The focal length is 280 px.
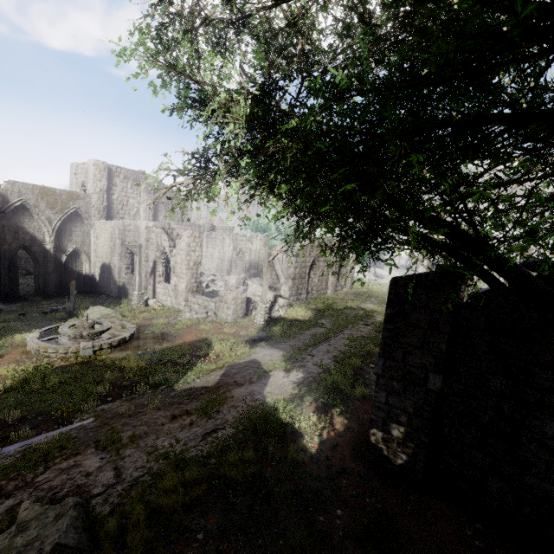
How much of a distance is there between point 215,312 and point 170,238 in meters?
8.10

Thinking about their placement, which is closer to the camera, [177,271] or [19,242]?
[177,271]

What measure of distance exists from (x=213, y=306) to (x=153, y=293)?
7249 mm

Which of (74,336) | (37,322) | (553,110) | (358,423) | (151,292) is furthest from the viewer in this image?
(151,292)

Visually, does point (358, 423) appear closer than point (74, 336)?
Yes

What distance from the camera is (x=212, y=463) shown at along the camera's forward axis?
21.4 ft

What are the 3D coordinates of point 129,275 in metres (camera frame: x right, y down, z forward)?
(-13.51, -0.12, 25.36)

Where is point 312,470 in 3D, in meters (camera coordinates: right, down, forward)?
(0.83, 4.55, 6.52)

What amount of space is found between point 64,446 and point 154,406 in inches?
86.2

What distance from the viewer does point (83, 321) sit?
13.2 metres

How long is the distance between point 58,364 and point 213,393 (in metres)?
5.74

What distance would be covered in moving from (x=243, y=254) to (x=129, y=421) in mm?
29473

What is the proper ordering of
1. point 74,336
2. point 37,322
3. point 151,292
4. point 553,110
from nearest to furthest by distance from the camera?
1. point 553,110
2. point 74,336
3. point 37,322
4. point 151,292

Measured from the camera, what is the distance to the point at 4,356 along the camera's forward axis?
11.3 m

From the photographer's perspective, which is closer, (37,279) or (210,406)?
(210,406)

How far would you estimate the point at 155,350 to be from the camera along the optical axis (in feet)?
41.1

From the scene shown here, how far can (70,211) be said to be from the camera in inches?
1034

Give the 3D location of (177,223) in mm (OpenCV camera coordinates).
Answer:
(-13028, -6937, 36094)

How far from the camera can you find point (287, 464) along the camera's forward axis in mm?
6582

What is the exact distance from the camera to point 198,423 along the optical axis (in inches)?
306

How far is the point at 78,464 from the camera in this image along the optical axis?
20.4 ft

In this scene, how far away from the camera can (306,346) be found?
1380 centimetres

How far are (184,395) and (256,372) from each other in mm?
2736
